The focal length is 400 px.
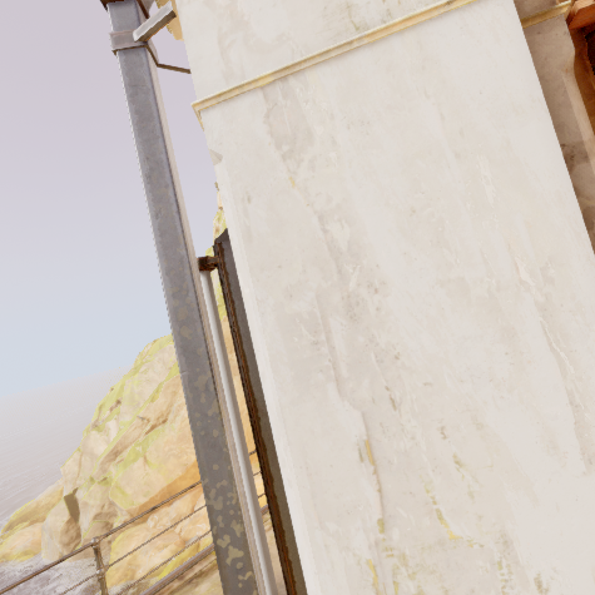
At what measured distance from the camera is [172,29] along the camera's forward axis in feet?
6.67

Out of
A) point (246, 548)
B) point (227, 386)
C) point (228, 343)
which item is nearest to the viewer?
point (246, 548)

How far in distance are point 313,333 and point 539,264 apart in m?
0.65

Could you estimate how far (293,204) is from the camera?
122 cm

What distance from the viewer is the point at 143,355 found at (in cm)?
3735

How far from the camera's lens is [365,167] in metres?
1.15

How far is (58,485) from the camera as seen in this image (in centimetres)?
4003

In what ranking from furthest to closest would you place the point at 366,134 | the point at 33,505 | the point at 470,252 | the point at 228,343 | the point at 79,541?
the point at 33,505
the point at 79,541
the point at 228,343
the point at 366,134
the point at 470,252

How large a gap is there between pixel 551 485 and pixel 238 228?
1132 millimetres

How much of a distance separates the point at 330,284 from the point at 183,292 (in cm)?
63

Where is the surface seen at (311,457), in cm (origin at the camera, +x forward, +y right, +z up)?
(123, 5, -47)

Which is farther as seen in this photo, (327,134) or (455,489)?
(327,134)

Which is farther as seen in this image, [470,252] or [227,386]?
[227,386]

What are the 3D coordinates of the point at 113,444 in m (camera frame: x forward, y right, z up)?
(27.58, -11.61, -9.21)

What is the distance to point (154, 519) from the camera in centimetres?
2533

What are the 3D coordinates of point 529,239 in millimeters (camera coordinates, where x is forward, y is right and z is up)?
(1008, 617, 155)

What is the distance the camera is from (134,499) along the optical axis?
2531 cm

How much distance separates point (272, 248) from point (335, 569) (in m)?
0.95

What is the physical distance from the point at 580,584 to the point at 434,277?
0.84 meters

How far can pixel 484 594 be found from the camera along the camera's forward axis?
3.54 ft

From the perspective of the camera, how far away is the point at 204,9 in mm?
1306

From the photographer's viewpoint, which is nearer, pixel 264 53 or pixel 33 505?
pixel 264 53

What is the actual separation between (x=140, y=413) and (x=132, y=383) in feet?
11.9
